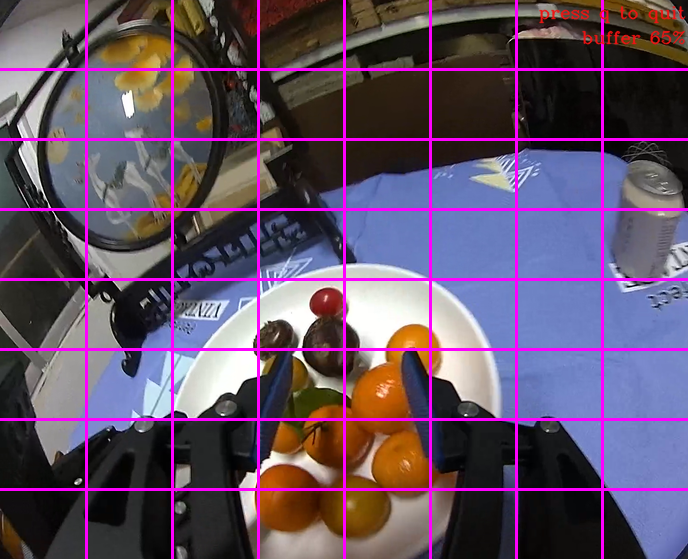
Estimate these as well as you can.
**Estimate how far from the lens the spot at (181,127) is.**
25.4 cm

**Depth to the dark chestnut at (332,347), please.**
18.8 cm

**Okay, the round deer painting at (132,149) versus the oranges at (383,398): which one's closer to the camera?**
the oranges

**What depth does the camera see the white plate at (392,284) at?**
23.2 cm

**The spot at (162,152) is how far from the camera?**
26.4 cm

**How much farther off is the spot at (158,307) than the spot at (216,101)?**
13.1 cm

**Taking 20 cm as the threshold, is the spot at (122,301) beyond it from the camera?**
yes

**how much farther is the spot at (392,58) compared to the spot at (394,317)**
52.6 cm

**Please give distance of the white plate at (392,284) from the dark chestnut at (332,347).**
7.7 cm

